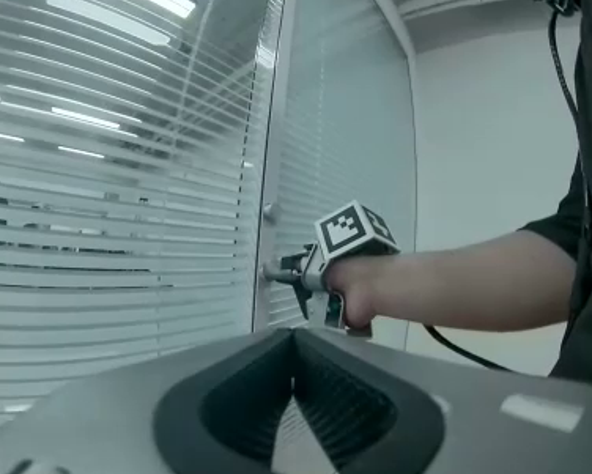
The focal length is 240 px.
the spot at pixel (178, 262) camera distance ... 32.5 centimetres
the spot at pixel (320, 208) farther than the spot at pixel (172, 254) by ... 21.0 centimetres
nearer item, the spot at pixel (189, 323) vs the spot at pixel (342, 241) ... the spot at pixel (342, 241)
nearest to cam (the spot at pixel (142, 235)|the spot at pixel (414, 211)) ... the spot at pixel (142, 235)
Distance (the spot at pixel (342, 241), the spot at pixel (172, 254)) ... 23.5 centimetres
